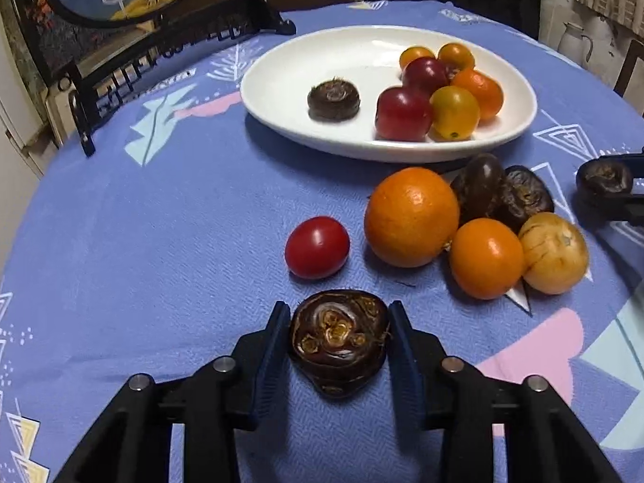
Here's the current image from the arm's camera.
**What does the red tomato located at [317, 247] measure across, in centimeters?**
Around 3 centimeters.

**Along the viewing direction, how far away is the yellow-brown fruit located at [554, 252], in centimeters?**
Around 10 centimeters.

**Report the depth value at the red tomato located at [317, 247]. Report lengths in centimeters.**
Around 13 centimeters.

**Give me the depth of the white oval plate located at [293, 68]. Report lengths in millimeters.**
Around 260 millimeters.

